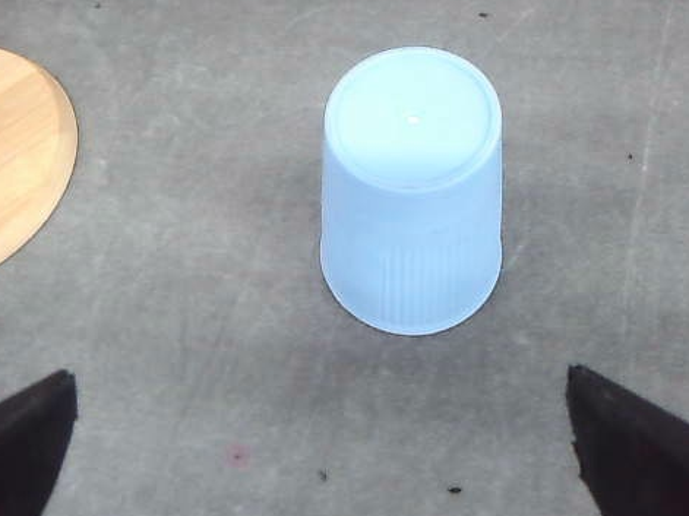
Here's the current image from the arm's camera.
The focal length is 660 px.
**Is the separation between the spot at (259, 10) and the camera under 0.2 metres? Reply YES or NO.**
NO

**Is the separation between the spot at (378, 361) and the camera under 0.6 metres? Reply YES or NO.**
YES

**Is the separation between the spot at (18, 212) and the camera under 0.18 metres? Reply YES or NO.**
NO

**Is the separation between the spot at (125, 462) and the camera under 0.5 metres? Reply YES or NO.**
YES

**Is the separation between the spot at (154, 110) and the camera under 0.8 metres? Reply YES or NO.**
YES

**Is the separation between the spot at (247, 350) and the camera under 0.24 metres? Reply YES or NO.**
NO

